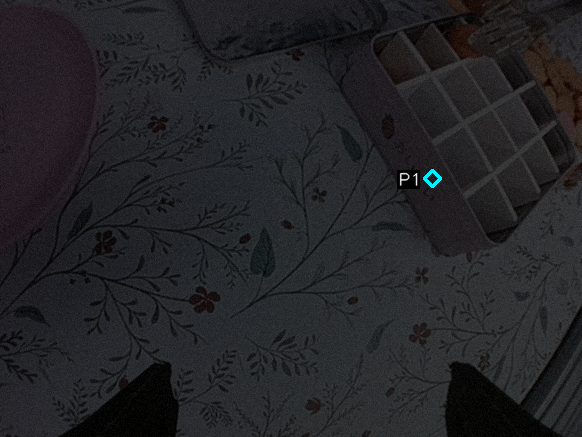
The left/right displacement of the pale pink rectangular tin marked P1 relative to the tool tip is 86 millimeters to the right.
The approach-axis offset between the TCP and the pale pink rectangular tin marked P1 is 170 millimeters.
